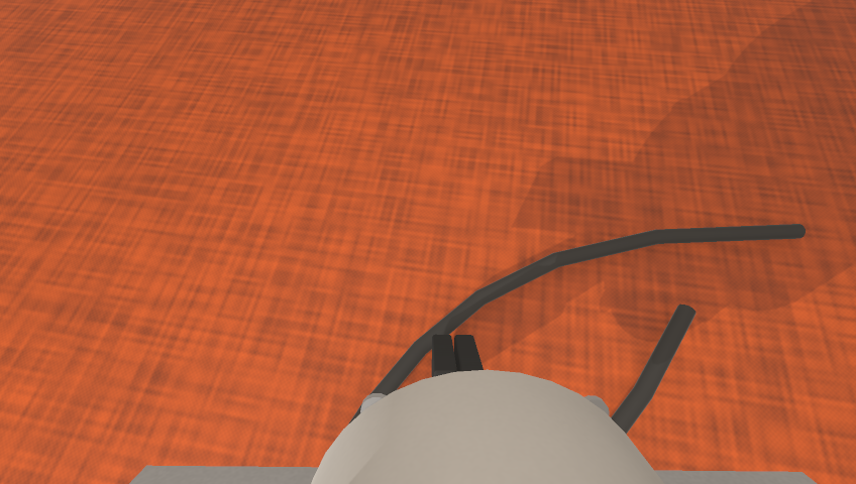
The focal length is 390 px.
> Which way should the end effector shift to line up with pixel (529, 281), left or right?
right
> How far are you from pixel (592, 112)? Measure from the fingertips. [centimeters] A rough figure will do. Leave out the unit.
13
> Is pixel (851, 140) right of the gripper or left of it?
right
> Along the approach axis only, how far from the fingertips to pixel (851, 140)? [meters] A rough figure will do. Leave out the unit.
0.05
